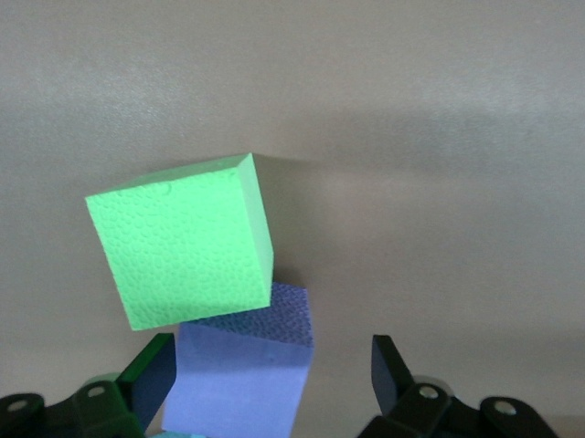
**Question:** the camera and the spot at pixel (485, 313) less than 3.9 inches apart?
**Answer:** No.

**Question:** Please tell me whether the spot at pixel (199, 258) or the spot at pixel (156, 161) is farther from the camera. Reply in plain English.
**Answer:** Of the two, the spot at pixel (199, 258) and the spot at pixel (156, 161), the farther is the spot at pixel (156, 161).

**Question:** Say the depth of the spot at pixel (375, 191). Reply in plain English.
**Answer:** The camera is separated from the spot at pixel (375, 191) by 7.9 inches.

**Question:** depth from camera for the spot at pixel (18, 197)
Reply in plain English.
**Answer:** Along the camera's viewing axis, the spot at pixel (18, 197) is 7.7 inches out.

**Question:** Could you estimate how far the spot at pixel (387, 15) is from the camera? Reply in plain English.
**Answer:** Measured from the camera, the spot at pixel (387, 15) is 6.9 inches away.

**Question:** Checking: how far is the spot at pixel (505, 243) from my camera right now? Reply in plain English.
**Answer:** Along the camera's viewing axis, the spot at pixel (505, 243) is 8.3 inches out.

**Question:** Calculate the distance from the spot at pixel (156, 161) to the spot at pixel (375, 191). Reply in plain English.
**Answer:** The spot at pixel (375, 191) lies at a distance from the spot at pixel (156, 161) of about 4.8 inches.

